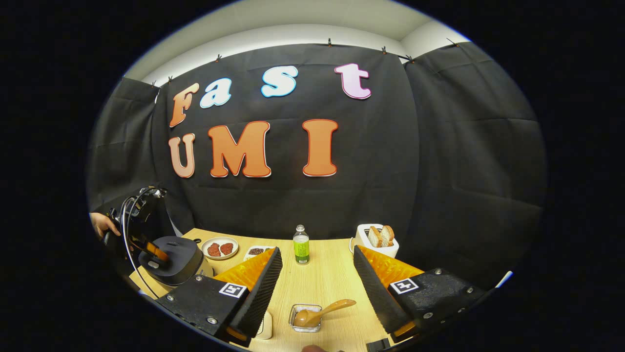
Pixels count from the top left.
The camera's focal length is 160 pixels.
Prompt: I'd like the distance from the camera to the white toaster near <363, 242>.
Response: About 48.6 cm.

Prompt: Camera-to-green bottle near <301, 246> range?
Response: About 53.7 cm.

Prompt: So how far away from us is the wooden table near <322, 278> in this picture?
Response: About 46.5 cm.

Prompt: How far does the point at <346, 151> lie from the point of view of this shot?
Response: About 73.4 cm.

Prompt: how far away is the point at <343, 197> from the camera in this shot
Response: About 78.0 cm.

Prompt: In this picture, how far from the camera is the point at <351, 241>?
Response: About 73.6 cm.

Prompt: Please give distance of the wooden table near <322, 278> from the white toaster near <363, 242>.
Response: About 22.0 cm.

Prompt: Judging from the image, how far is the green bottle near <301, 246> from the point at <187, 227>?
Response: About 90.5 cm.

